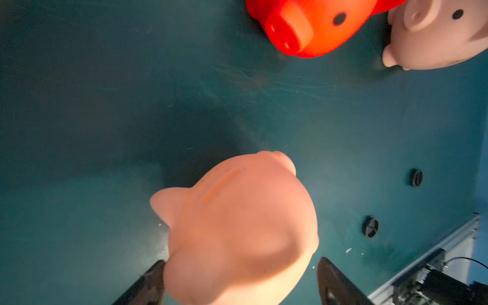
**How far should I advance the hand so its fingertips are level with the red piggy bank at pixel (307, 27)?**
Approx. 0.085 meters.

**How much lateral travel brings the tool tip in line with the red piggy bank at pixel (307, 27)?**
0.047 meters to the right.

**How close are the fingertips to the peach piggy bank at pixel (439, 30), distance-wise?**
Approx. 0.293 meters.

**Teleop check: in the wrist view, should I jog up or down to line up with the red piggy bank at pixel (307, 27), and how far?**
0.112 meters up.

